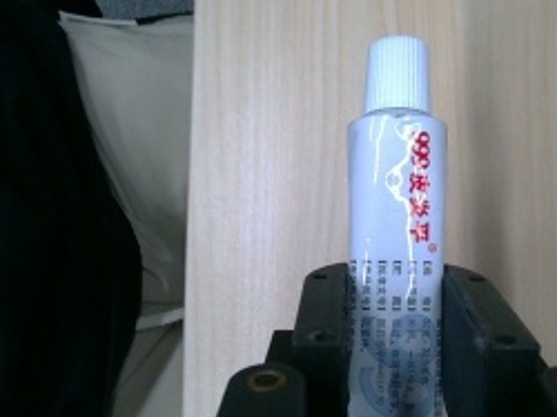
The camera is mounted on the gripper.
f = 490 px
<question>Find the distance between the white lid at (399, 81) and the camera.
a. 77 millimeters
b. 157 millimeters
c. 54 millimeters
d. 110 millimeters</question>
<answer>d</answer>
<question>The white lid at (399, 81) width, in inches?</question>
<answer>0.5 inches</answer>
